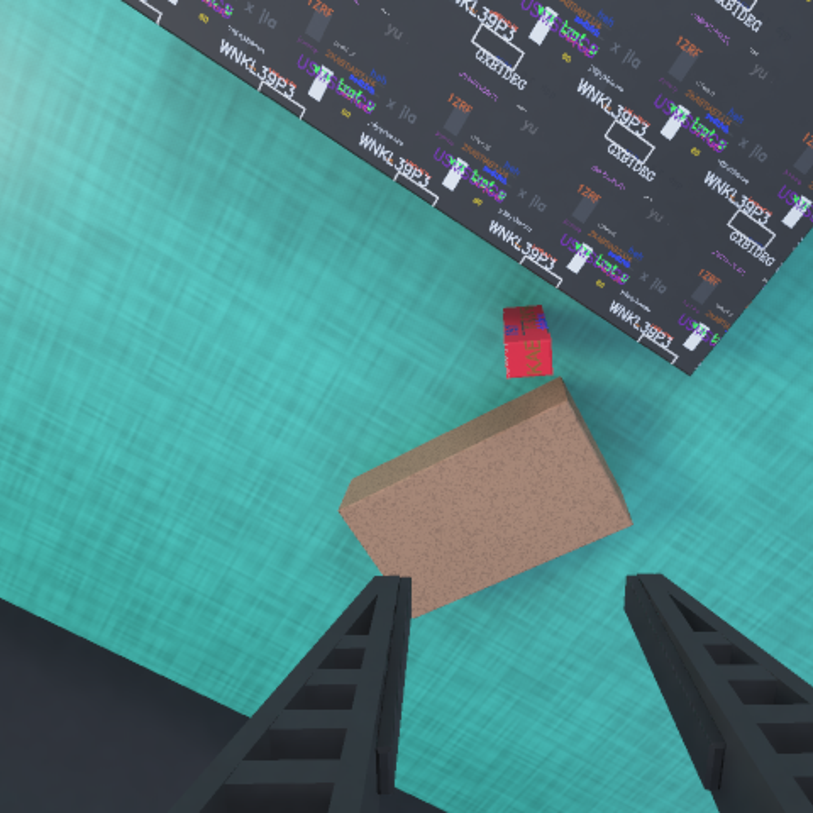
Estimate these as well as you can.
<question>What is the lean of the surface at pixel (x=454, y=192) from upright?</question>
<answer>90°</answer>
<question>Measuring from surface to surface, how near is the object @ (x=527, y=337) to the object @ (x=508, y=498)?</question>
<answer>2cm</answer>
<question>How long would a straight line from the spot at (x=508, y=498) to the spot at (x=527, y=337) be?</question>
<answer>8cm</answer>
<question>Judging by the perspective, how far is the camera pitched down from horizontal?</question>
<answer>67°</answer>
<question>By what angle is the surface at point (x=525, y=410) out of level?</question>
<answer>89°</answer>
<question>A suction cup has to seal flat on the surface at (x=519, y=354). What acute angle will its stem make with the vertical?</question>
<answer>0°</answer>
